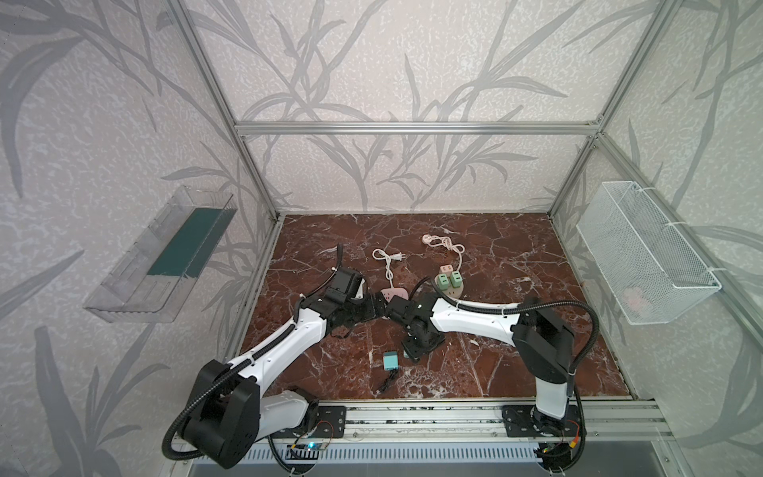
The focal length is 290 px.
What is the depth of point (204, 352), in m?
0.844
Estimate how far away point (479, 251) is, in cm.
112.0
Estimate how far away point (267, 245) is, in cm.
118.2
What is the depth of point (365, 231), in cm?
117.7
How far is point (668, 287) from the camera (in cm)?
60.9
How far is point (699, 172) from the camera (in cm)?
67.2
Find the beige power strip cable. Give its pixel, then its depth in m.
(431, 240), 1.126 m
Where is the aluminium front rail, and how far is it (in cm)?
(611, 421), 76.9 cm
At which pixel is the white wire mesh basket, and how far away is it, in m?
(660, 286), 0.625 m
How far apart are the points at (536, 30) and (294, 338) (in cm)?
95.4
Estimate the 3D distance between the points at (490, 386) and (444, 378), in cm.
12.8
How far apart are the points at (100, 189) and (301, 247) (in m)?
0.613
